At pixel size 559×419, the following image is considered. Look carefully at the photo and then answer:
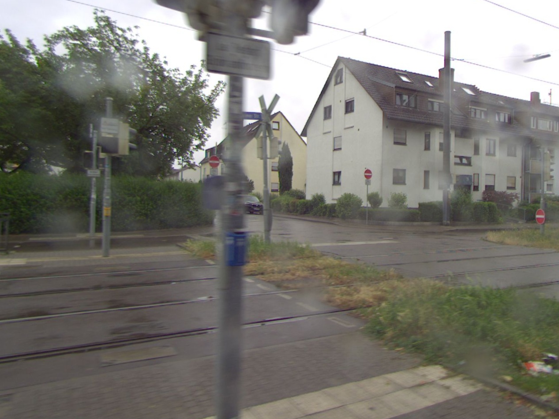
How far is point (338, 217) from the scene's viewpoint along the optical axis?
28.5 meters

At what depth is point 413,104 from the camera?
1241 inches

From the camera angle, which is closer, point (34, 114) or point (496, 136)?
point (34, 114)

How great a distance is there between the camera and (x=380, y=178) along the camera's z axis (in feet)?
98.7

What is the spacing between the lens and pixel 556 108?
46.1m

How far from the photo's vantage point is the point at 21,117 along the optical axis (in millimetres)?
16037

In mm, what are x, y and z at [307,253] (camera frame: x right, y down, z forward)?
(724, 1081, 11087)

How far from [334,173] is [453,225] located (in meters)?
13.5

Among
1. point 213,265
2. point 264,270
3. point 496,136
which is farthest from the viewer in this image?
point 496,136

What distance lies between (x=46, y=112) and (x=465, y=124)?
27.8m

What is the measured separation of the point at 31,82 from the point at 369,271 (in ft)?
48.2

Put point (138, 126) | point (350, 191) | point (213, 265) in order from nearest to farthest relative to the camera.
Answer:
1. point (213, 265)
2. point (138, 126)
3. point (350, 191)

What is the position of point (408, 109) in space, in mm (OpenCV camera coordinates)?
(9378, -7016, 30702)

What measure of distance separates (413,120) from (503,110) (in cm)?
1165

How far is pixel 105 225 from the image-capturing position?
17.6 meters

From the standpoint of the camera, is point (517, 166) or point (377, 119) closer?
point (377, 119)

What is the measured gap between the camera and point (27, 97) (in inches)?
649

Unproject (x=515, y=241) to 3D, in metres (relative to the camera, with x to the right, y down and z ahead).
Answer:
(8.59, 1.11, 15.18)

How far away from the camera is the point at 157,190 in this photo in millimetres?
18667

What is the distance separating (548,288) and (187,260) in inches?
572

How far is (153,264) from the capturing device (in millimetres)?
9873

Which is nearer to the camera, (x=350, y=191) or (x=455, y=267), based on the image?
(x=455, y=267)

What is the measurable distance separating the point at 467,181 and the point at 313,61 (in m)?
33.6
